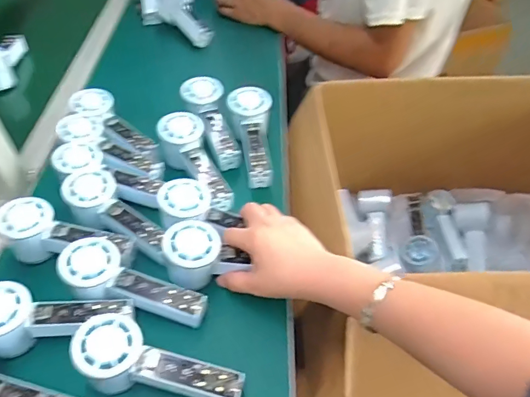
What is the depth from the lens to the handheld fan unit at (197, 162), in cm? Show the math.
Edges: (178, 111), (220, 210)
Physical size parallel to the image plane ≈ 14.2 cm
Apparent size = sqrt((220 - 178)^2 + (210 - 111)^2) = 108 px
Focal length ≈ 420 px
Distance from the camera = focal length * physical size / apparent size = 420 * 14.2 / 108 = 55.2 cm
